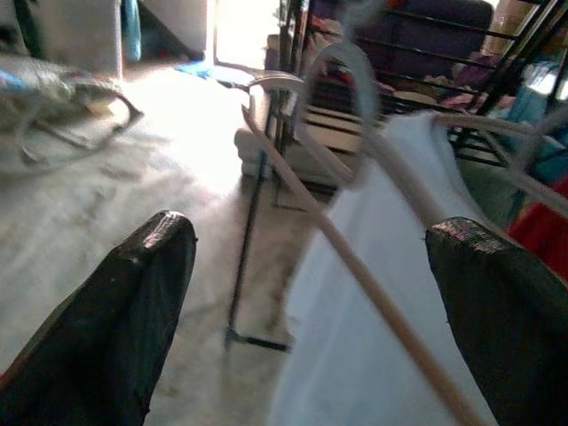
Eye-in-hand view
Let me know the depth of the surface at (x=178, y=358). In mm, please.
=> Around 769 mm.
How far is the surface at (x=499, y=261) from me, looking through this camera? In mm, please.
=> Around 73 mm.
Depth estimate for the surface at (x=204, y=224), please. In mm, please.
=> Around 1118 mm.
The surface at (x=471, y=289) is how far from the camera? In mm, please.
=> Around 82 mm.
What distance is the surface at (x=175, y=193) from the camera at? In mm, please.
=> Around 1225 mm.
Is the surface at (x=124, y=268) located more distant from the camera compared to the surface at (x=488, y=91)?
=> Nope.
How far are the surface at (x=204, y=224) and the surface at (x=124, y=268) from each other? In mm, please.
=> Around 1072 mm.
